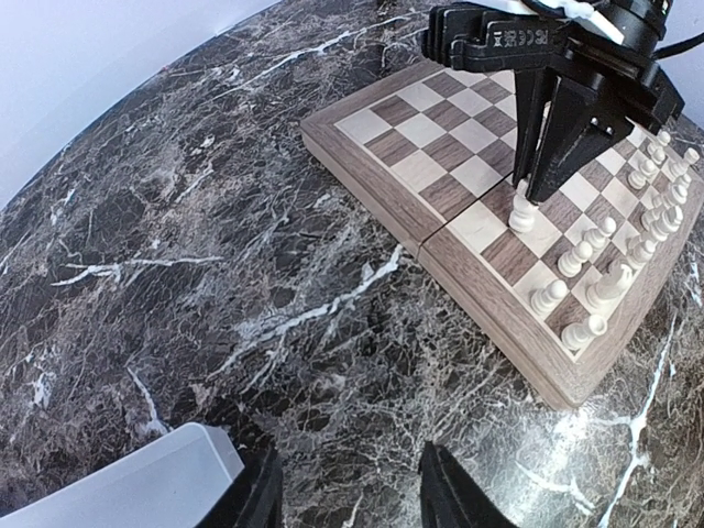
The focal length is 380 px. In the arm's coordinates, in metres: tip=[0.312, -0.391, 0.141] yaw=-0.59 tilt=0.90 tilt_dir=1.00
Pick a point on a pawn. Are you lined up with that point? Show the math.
Pawn: at (570, 263)
Where the gripper would land if it went straight down: (358, 455)
Error right in the image ≈ 0.140 m
Error up in the image ≈ 0.103 m
Image right, in the arm's axes = (cos(yaw), sin(yaw)) = (cos(-0.59), sin(-0.59)) = (0.831, -0.556)
Image up, in the arm's axes = (-sin(yaw), cos(yaw)) = (0.556, 0.831)
Move = error right · image right + error up · image up = 0.140 · (0.831, -0.556) + 0.103 · (0.556, 0.831) = (0.174, 0.008) m
Target = tip + move = (0.312, -0.391) + (0.174, 0.008) = (0.486, -0.383) m
Length of the move = √(0.174² + 0.008²) = 0.174 m
Lined up (within 0.02 m)? 0.174 ≥ 0.02, so no
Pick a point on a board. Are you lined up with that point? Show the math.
Board: at (419, 143)
Where the gripper would land if it went straight down: (358, 455)
Error right in the image ≈ 0.053 m
Error up in the image ≈ 0.211 m
Image right, in the arm's axes = (cos(yaw), sin(yaw)) = (cos(-0.59), sin(-0.59)) = (0.831, -0.556)
Image up, in the arm's axes = (-sin(yaw), cos(yaw)) = (0.556, 0.831)
Move = error right · image right + error up · image up = 0.053 · (0.831, -0.556) + 0.211 · (0.556, 0.831) = (0.161, 0.146) m
Target = tip + move = (0.312, -0.391) + (0.161, 0.146) = (0.473, -0.245) m
Length of the move = √(0.161² + 0.146²) = 0.217 m
Lined up (within 0.02 m)? 0.217 ≥ 0.02, so no
